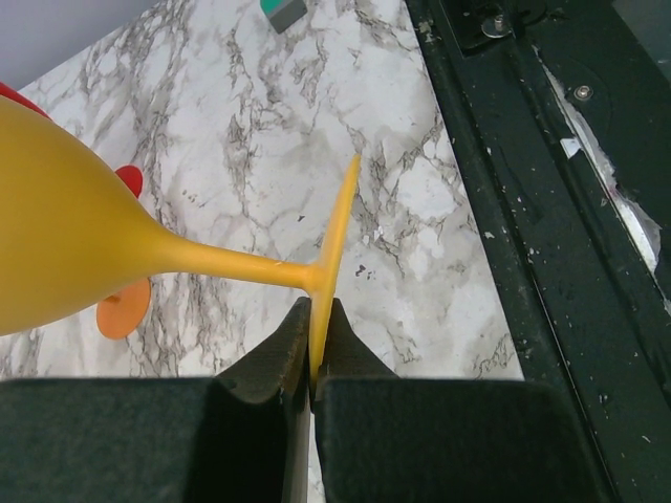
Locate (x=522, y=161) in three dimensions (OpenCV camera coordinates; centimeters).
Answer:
(13.6, -7.0, 30.2)

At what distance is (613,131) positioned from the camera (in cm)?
27.9

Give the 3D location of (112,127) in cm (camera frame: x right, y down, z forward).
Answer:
(-30.5, -17.5, 54.9)

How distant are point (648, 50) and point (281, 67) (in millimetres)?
330

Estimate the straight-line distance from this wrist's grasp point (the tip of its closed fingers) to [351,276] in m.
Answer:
0.18

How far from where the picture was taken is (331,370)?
0.08m

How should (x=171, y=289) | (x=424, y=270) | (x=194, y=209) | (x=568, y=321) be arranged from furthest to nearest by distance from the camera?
(x=194, y=209), (x=171, y=289), (x=424, y=270), (x=568, y=321)

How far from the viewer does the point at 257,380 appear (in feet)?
0.26

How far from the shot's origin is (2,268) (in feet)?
0.32

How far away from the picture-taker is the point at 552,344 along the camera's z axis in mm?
255

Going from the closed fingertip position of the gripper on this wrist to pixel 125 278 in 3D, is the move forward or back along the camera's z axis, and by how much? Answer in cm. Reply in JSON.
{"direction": "back", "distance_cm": 3.3}

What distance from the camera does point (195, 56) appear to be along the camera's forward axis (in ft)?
1.73

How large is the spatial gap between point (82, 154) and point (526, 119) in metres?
0.30

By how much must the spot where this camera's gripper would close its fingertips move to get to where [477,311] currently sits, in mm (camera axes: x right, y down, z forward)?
(100, 18, 128)

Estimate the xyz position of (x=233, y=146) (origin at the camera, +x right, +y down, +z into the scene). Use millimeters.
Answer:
(-112, -117, 436)

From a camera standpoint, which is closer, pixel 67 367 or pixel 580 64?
pixel 580 64

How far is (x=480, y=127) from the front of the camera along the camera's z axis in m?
0.33

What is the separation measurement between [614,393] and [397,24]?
36.2 centimetres

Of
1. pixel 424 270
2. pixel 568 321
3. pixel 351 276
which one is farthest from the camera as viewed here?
pixel 351 276

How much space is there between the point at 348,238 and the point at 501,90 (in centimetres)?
17.1

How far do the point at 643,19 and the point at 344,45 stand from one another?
252 millimetres

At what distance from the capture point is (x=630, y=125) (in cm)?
27.5

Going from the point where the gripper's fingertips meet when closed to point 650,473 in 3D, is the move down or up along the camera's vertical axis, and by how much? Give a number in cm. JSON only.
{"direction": "down", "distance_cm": 9.5}

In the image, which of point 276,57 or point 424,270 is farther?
point 276,57

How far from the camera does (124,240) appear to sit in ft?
0.37

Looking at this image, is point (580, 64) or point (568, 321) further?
point (580, 64)

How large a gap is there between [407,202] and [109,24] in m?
0.65
